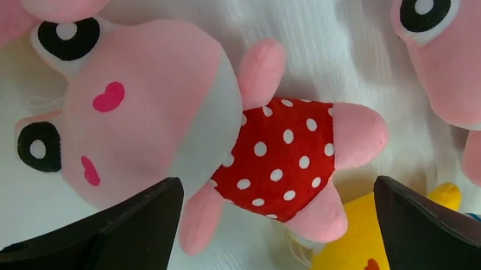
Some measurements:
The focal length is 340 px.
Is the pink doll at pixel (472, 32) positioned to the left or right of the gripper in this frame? Right
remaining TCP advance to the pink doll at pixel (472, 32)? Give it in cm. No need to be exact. 8 centimeters
